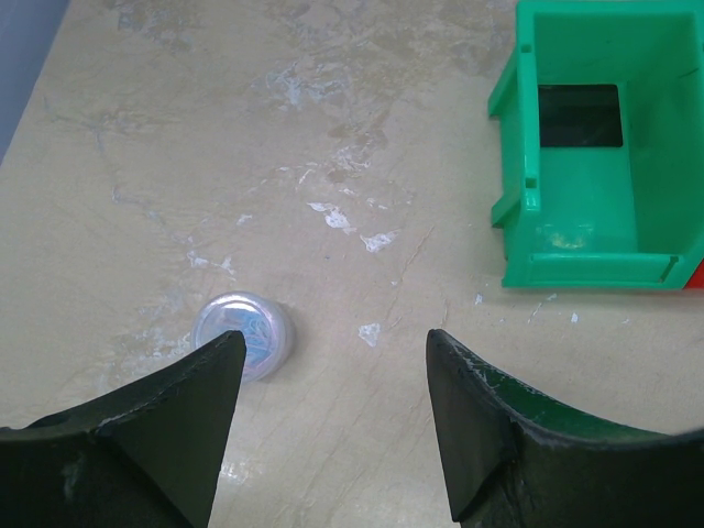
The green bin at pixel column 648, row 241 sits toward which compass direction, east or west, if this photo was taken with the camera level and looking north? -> East.
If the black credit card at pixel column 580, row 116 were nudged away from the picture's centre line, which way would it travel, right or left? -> Right.
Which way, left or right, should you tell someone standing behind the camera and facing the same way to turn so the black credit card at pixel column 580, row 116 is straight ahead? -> Right.
